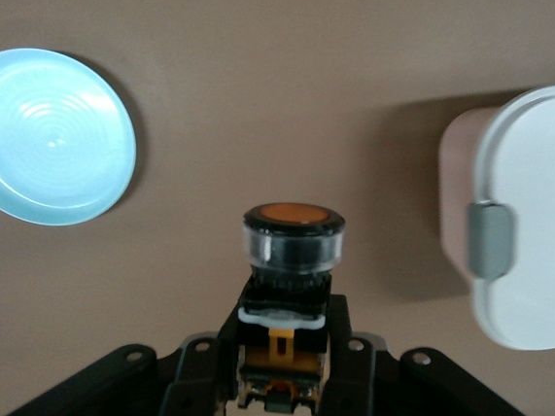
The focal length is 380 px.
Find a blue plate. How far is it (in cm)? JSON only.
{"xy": [68, 143], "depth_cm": 40.3}
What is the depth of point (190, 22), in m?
0.390
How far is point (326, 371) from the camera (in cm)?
12.2
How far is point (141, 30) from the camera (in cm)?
38.8
